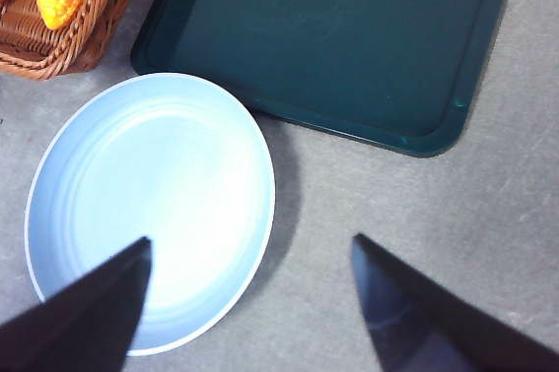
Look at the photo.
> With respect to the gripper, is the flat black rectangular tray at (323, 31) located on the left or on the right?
right
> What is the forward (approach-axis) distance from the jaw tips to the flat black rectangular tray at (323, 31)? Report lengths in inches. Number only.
9.3
